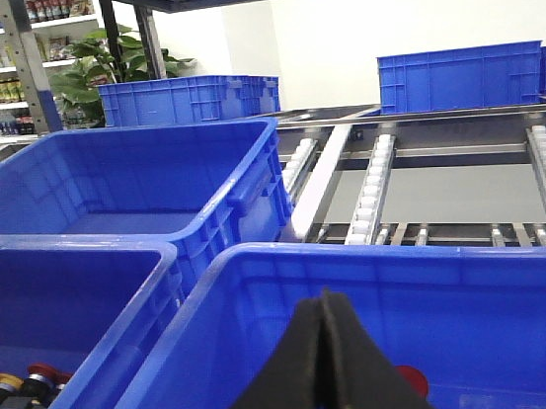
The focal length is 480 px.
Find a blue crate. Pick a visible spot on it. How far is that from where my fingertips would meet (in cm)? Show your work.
Where the fingertips would meet: at (325, 333), depth ≈ 11.7 cm
Blue crate: at (190, 100), depth ≈ 158.6 cm
Forward = object depth − fingertip depth = 158.6 − 11.7 = 146.9 cm
Right of the fingertips ≈ -40.2 cm
Down from the fingertips ≈ -35.6 cm
Total distance = √(forward² + right² + down²) = √(146.9² + (-40.2)² + (-35.6)²) = 156.4 cm
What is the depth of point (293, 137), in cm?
112.7
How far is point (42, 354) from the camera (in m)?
0.60
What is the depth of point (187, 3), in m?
2.15
